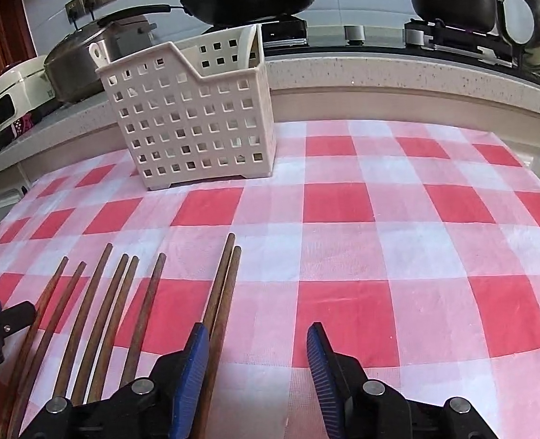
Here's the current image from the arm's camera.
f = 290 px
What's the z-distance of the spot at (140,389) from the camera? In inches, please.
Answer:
Roughly 2.6 in.
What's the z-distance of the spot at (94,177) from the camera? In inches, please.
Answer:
Roughly 15.0 in.
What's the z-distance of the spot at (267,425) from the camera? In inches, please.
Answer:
Roughly 4.3 in.
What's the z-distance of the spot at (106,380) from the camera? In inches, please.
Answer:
Roughly 5.2 in.
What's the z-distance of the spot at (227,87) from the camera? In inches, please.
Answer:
Roughly 9.1 in.
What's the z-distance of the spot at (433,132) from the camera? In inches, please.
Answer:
Roughly 13.5 in.
